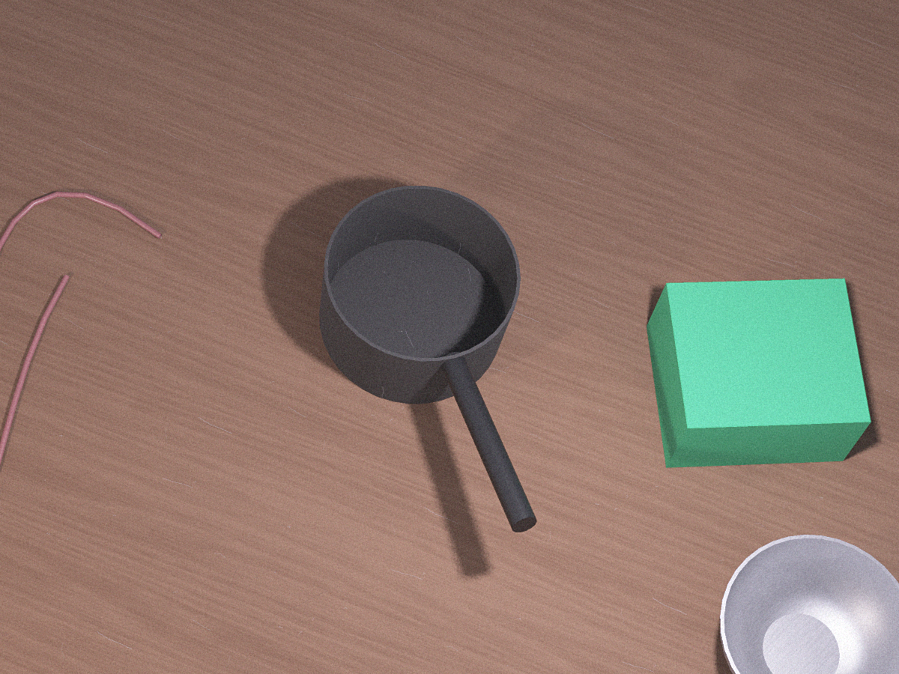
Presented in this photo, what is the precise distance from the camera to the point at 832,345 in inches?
78.76

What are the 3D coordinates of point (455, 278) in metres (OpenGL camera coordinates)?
(0.005, 0.053, -2.081)

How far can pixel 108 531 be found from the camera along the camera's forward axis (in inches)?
76.41

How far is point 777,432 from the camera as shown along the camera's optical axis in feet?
6.484

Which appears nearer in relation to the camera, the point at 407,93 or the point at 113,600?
the point at 113,600

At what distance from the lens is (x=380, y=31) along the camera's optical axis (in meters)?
2.190

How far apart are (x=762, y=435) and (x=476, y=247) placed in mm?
307

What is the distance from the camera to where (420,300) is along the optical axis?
6.781 feet

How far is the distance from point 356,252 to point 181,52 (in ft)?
0.867

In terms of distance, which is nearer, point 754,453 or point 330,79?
point 754,453

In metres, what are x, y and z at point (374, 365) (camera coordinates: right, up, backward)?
(-0.065, -0.025, -1.972)

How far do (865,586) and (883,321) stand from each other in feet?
0.913

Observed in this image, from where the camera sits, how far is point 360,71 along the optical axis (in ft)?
7.114

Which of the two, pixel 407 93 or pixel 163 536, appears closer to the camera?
pixel 163 536

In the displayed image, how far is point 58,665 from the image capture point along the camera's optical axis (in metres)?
1.886

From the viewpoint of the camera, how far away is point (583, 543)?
6.526ft

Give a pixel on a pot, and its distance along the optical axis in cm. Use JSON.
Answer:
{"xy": [425, 305], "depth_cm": 206.5}

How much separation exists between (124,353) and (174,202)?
158 millimetres
